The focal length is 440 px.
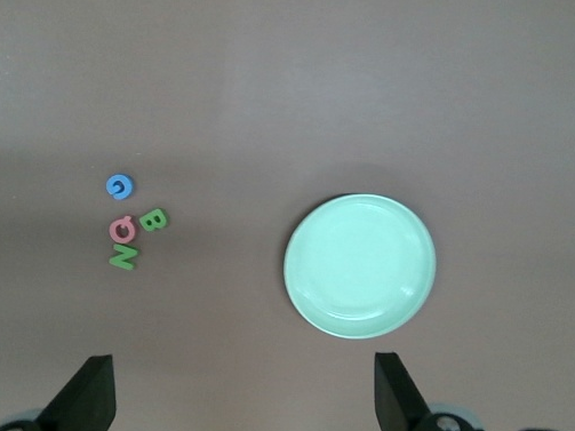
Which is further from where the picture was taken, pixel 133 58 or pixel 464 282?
pixel 464 282

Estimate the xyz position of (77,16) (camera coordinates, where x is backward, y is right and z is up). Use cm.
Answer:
(-52.1, -25.7, 24.3)

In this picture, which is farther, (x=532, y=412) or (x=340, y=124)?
(x=532, y=412)

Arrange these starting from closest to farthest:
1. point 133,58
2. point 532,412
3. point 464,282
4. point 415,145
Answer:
point 133,58 → point 415,145 → point 464,282 → point 532,412

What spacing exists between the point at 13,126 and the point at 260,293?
38.4 centimetres

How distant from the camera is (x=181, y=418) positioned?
0.64m

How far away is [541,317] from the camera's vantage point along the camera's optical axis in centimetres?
64.5

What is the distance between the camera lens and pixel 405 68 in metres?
0.56

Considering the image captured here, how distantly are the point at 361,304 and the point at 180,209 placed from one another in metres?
0.28

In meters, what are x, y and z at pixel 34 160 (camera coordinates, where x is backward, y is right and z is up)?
(-0.551, -0.324, 0.070)

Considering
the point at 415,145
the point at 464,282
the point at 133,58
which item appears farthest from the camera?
the point at 464,282

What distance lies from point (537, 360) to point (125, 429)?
605mm

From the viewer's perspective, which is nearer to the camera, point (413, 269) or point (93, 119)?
point (93, 119)

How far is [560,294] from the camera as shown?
2.100 feet

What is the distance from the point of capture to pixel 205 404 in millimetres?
634

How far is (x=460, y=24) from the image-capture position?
556 millimetres

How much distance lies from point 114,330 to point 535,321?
1.949 ft

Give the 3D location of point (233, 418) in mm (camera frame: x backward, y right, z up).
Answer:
(-642, -78, -293)

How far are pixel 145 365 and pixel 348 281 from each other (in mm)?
305

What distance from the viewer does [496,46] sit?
564 millimetres

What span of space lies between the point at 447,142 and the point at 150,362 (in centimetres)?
50.4

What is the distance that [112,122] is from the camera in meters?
0.55

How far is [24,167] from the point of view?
55.2cm
